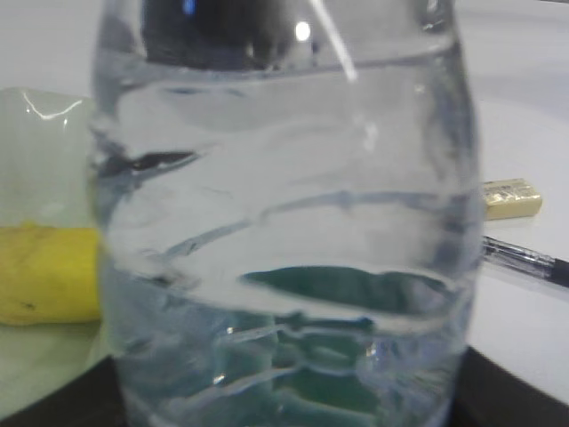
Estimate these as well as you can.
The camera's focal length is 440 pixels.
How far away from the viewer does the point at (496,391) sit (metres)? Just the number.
0.070
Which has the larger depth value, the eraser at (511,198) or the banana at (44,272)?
eraser
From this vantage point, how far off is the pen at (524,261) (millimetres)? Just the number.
212
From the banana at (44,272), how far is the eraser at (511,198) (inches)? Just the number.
8.9
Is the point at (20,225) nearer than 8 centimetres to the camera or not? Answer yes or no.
no
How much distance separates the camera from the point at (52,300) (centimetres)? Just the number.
16.1
